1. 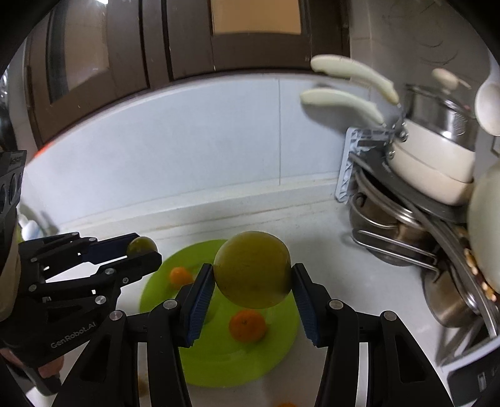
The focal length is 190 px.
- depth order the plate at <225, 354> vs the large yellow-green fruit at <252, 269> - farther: The plate
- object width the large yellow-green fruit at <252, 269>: 1.7 inches
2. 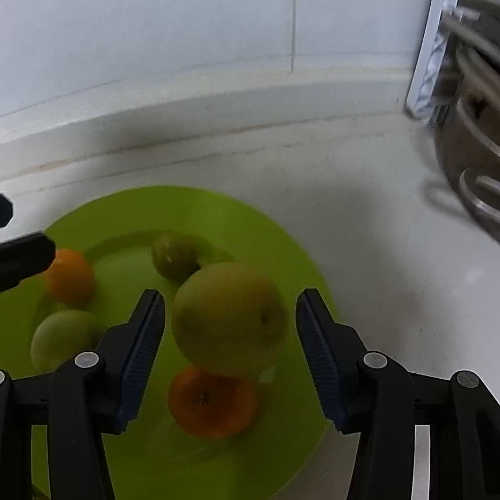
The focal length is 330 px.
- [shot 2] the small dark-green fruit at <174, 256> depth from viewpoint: 7.6 inches
